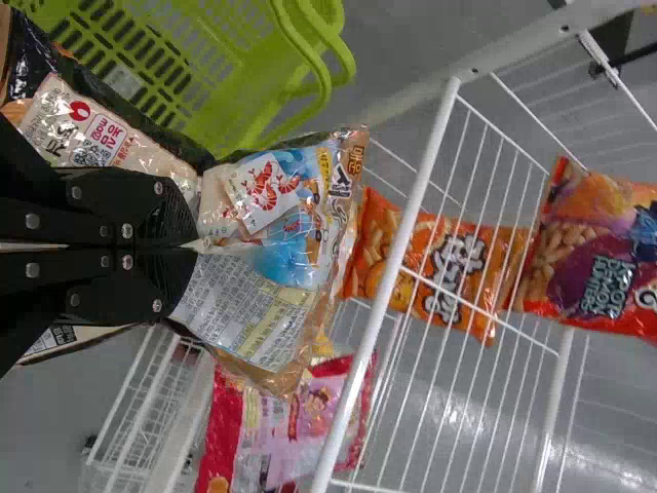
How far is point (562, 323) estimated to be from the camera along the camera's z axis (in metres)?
0.373

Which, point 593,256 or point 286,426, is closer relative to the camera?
point 593,256

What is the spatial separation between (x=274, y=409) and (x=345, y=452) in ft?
0.491

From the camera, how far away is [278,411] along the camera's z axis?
1.605 feet

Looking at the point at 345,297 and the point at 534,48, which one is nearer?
the point at 534,48

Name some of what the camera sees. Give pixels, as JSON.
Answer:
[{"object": "green basket", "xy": [194, 61]}]

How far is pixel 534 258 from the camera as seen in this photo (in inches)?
15.56

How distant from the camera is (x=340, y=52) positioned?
272 millimetres

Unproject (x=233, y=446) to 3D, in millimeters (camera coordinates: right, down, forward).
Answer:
(-116, 237, 470)

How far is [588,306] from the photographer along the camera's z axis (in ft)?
1.160

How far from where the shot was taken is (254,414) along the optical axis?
1.545ft

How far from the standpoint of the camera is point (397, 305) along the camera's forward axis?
0.565 metres

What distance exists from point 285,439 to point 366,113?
401 millimetres

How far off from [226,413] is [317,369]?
125 millimetres

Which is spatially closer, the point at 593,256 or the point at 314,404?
the point at 593,256

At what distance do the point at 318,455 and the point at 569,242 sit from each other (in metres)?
0.397

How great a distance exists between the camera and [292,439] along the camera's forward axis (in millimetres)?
496

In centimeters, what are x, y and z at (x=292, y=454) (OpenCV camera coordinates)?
(-5.1, 26.2, 50.0)
